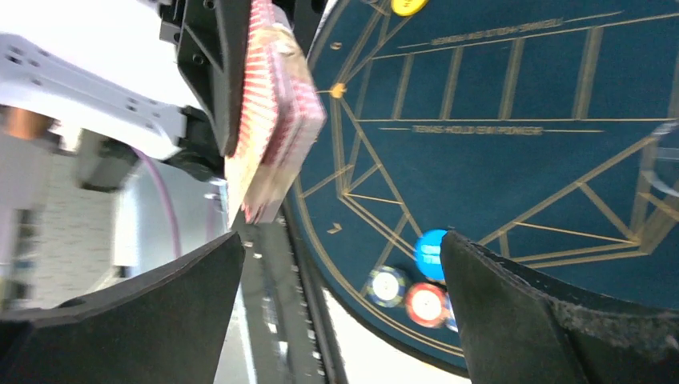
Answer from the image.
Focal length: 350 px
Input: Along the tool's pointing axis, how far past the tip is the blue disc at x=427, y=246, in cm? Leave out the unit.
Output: 10.6
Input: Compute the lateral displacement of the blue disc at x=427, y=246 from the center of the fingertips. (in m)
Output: right 0.087
